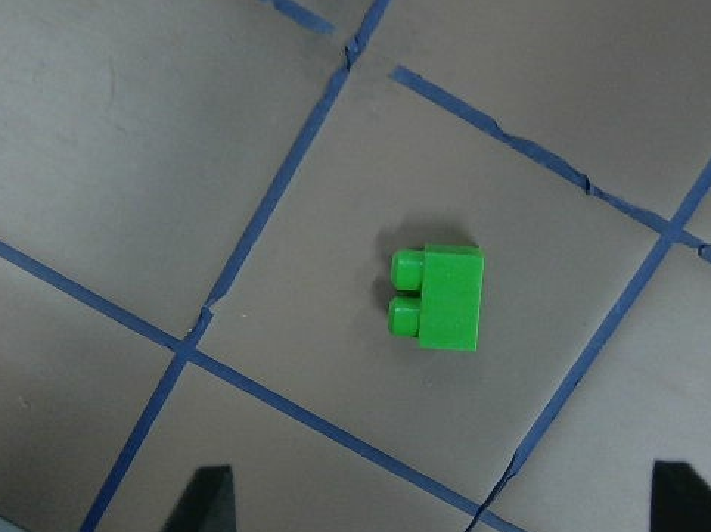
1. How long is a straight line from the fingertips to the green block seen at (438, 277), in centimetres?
About 26.9 cm.
